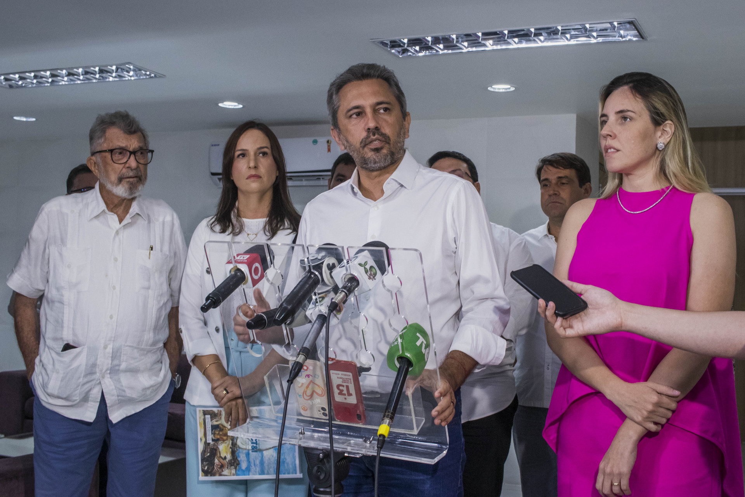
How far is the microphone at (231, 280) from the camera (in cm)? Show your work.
Opposite edges: (264, 244), (205, 312)
Physical size across the view ≈ 16.7 cm
Size in the image = √((264 − 205)² + (312 − 244)²) = 90 px
Focal length ≈ 630 px
Depth = focal length × physical size / size in the image = 630 × 16.7 / 90 = 116.9 cm
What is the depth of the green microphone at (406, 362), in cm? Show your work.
Opposite edges: (429, 340), (376, 445)
Physical size across the view ≈ 20.5 cm
Size in the image = √((429 − 376)² + (445 − 340)²) = 118 px
Depth = focal length × physical size / size in the image = 630 × 20.5 / 118 = 109.4 cm
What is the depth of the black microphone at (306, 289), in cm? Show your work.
Opposite edges: (332, 248), (289, 324)
Physical size across the view ≈ 15.2 cm
Size in the image = √((332 − 289)² + (324 − 248)²) = 87 px
Depth = focal length × physical size / size in the image = 630 × 15.2 / 87 = 110.1 cm
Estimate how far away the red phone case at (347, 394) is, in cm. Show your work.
Opposite edges: (342, 360), (350, 423)
Physical size across the view ≈ 11.3 cm
Size in the image = √((350 − 342)² + (423 − 360)²) = 64 px
Depth = focal length × physical size / size in the image = 630 × 11.3 / 64 = 111.2 cm
